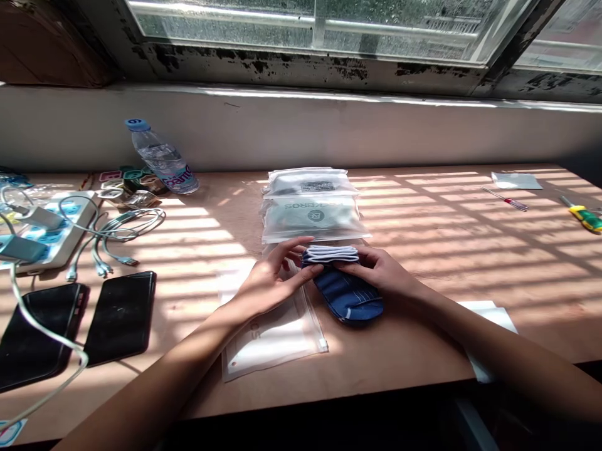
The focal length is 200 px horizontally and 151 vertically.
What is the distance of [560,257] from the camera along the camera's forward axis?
1.196 feet

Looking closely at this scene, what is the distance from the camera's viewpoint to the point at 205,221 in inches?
17.81

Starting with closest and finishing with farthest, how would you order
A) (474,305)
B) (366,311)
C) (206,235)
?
(366,311) < (474,305) < (206,235)

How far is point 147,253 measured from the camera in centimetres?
40.0

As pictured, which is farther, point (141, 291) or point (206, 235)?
point (206, 235)

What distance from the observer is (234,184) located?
21.14 inches

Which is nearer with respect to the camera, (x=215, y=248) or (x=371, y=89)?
(x=215, y=248)

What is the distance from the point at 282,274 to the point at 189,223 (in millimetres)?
265

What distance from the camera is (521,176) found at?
1.749ft

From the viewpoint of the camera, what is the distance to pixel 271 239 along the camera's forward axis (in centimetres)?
34.8

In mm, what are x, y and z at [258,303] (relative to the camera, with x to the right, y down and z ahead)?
(-54, 134, 260)

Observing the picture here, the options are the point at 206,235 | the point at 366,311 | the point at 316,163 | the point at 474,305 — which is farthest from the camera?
the point at 316,163

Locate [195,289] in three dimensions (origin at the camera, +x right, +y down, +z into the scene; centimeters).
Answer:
(-17.3, 14.2, 34.4)

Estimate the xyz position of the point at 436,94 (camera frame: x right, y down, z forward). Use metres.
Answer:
(0.331, -0.424, 0.456)

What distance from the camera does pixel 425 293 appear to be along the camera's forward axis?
0.26m

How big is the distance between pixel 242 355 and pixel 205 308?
0.349 ft

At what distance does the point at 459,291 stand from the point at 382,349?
0.19m

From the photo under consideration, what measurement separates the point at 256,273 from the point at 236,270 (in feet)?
0.37

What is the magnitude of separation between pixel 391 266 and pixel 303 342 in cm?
19.4

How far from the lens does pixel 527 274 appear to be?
0.34 metres

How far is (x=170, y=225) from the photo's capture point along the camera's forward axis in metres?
0.45

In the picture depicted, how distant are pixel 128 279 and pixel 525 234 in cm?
81.0

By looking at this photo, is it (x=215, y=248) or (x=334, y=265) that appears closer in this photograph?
(x=334, y=265)
